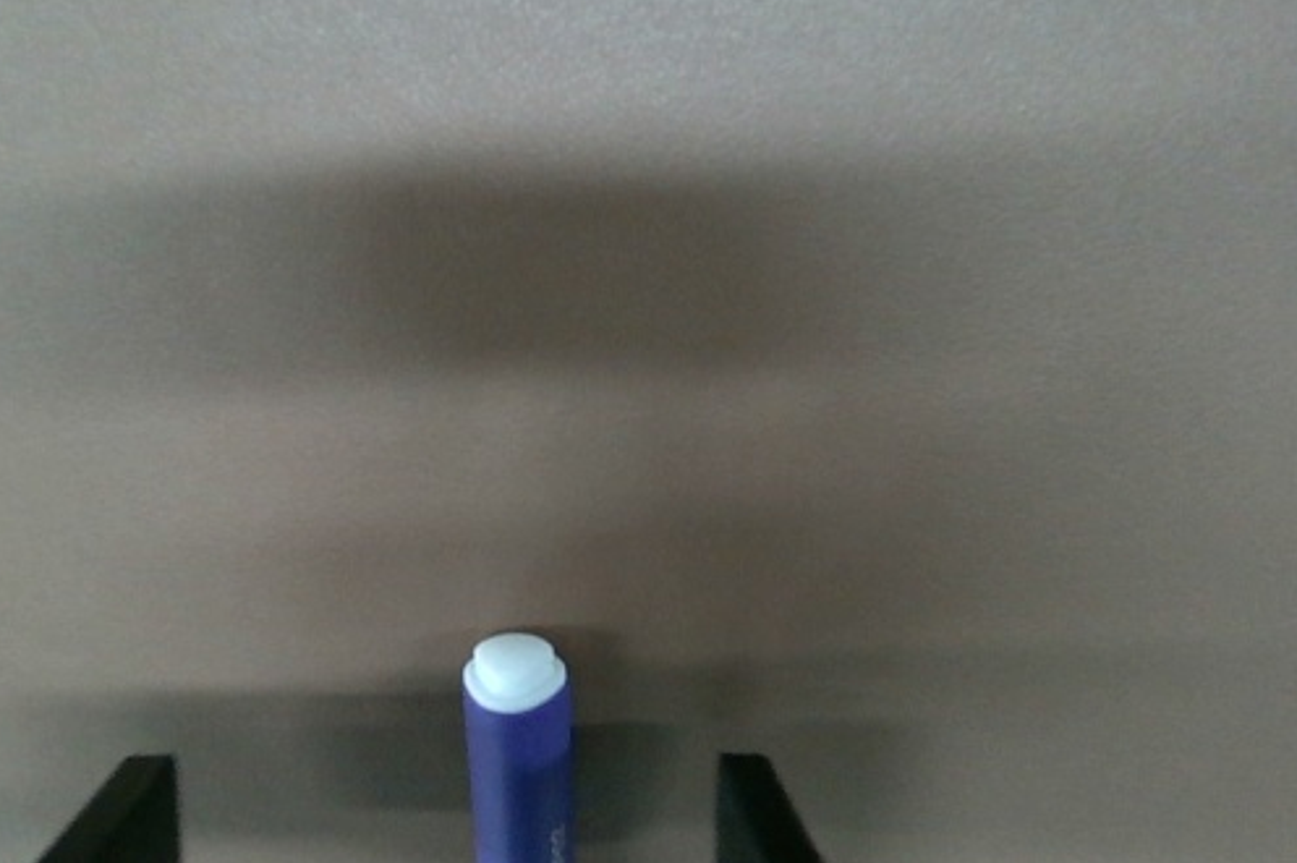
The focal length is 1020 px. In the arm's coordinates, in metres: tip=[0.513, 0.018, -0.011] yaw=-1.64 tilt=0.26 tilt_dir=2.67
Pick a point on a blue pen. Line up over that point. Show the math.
Blue pen: pixel (521, 838)
Where the gripper would land: (446, 786)
Error right in the image ≈ 0.014 m
Error up in the image ≈ 0.002 m
Image right, in the arm's axes = (cos(yaw), sin(yaw)) = (cos(-1.64), sin(-1.64)) = (-0.069, -0.998)
Image up, in the arm's axes = (-sin(yaw), cos(yaw)) = (0.998, -0.069)
Move = error right · image right + error up · image up = 0.014 · (-0.069, -0.998) + 0.002 · (0.998, -0.069) = (0.001, -0.014) m
Target = tip + move = (0.513, 0.018) + (0.001, -0.014) = (0.514, 0.004) m
Distance to move = √(0.001² + (-0.014)²) = 0.014 m
Already lined up (within 0.02 m)? 0.014 < 0.02, so yes
